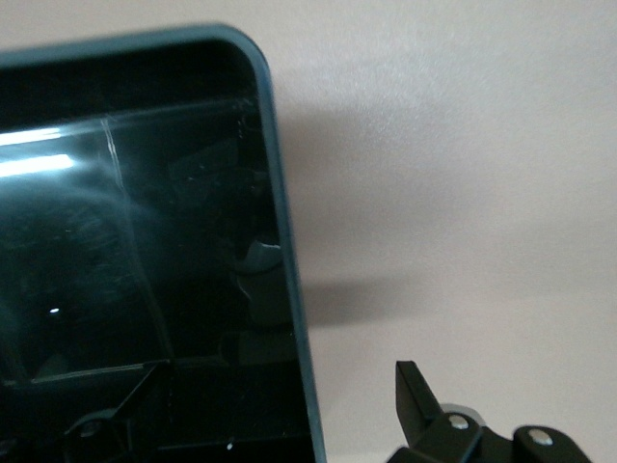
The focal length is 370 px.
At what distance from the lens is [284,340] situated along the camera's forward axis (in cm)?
22.4

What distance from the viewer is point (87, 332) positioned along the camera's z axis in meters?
0.223

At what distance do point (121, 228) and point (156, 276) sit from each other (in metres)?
0.033

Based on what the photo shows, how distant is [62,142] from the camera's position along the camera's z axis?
192 mm

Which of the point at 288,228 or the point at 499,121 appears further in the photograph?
the point at 499,121

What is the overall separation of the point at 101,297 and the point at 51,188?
67 millimetres

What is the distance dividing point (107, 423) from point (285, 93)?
15.5 centimetres

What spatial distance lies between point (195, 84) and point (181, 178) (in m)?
0.049

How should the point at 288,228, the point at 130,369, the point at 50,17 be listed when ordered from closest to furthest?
the point at 288,228 < the point at 50,17 < the point at 130,369

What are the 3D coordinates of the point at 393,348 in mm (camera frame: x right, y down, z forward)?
(51, 71, 228)

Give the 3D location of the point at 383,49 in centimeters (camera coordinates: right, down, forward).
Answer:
(3.5, -8.9, 18.0)

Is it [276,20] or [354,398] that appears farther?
[354,398]

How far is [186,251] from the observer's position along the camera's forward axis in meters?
0.210

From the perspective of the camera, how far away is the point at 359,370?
0.233 meters

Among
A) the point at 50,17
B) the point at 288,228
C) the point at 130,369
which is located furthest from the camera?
the point at 130,369

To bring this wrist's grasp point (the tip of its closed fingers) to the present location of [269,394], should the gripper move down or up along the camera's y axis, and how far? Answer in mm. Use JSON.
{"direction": "down", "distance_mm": 41}

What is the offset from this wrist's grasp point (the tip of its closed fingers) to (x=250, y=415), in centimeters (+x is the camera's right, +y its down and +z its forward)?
(-2.8, 5.5, 7.0)

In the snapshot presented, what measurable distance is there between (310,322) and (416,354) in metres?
0.069

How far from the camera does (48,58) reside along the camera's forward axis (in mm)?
123

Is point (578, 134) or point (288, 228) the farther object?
point (578, 134)

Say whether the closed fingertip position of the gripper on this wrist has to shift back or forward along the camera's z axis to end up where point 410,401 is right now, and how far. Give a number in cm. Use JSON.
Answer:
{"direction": "back", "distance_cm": 3.9}

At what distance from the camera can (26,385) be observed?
231 millimetres

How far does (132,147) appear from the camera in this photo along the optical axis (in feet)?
0.633

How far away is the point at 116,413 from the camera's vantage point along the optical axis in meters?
0.116

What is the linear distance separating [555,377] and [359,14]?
24.2 cm

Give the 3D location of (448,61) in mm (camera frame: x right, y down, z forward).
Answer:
(67, -84, 181)

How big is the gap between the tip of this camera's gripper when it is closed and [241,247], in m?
0.074
